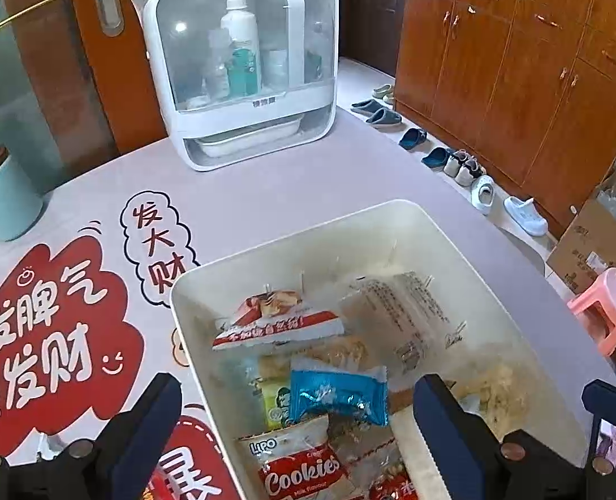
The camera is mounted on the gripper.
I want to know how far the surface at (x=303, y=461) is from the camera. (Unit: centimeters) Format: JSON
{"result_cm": 20.8}

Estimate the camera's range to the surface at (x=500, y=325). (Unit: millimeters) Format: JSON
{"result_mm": 258}

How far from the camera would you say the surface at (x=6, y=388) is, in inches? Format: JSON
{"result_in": 10.5}

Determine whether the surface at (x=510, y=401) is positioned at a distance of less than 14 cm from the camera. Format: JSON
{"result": false}

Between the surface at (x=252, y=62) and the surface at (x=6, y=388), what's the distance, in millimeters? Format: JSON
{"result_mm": 527}

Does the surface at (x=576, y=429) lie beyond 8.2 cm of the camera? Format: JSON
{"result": true}

